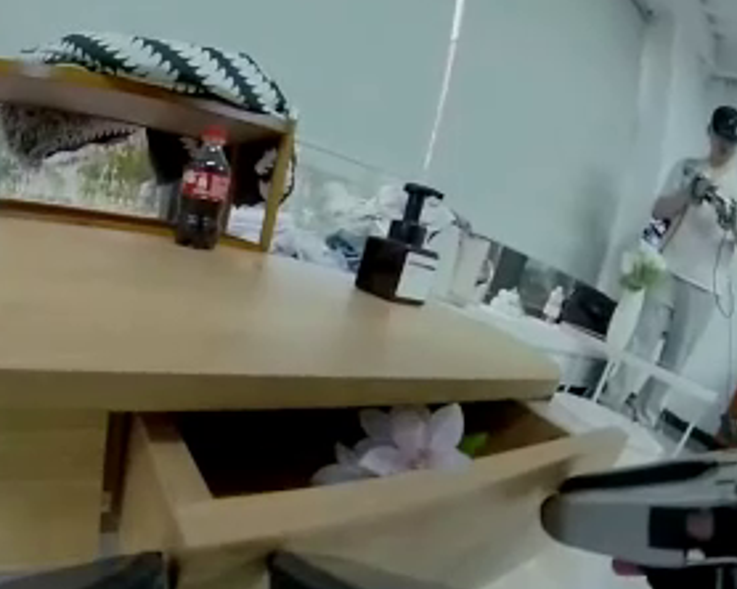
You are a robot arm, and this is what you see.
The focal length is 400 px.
- What depth would a depth sensor at the camera report for the cola bottle @ column 205, row 189 in meters?
- Approx. 0.48 meters.
- Can you tell me whether the spot at column 414, row 70 or the spot at column 324, row 317 is closer to the camera?
- The spot at column 324, row 317.
- How far back from the lens is the spot at column 398, row 11 in meters?
- Approx. 1.31 meters.
- How far is the spot at column 348, row 136 from me, looking through this camera in meters?
- Approx. 1.31 meters.
- Relative to the spot at column 192, row 173, how far back does the spot at column 483, row 176 sit in meters?
- Approx. 1.27 meters.
- Let me know the depth of the spot at column 396, row 171. (in meters)
- Approx. 1.46 meters.
